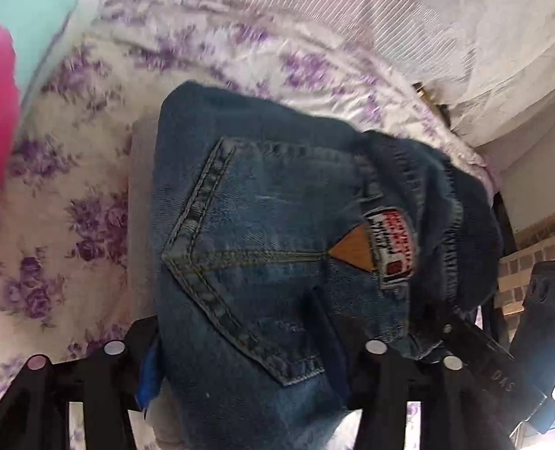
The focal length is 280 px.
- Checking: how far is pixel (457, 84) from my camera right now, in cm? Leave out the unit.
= 36.1
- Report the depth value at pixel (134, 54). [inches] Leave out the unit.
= 8.4
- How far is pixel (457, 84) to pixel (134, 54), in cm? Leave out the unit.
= 49.1
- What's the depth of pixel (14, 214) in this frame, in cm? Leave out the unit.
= 12.2
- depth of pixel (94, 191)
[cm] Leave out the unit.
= 16.9
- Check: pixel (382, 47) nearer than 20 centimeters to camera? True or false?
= False.
